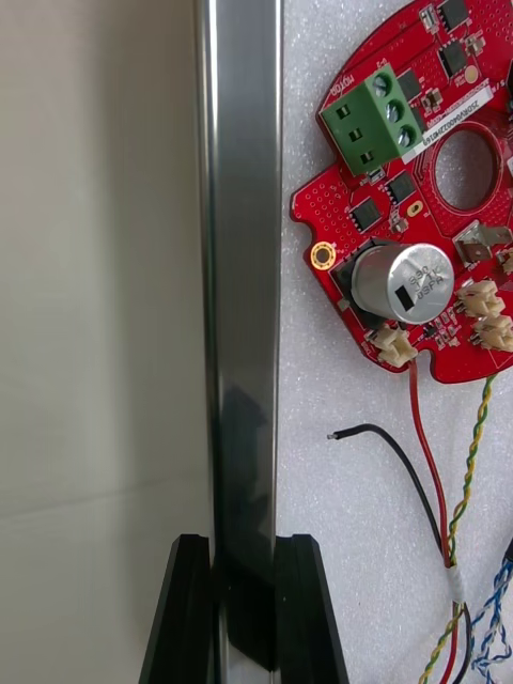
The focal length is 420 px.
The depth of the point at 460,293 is 14.0 cm.
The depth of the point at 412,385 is 15.2 cm.
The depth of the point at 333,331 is 13.6 cm.
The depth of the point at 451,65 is 11.9 cm.
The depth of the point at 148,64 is 9.9 cm.
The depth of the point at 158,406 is 12.6 cm.
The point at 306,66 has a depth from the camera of 11.0 cm.
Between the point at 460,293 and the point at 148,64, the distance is 11.5 cm.
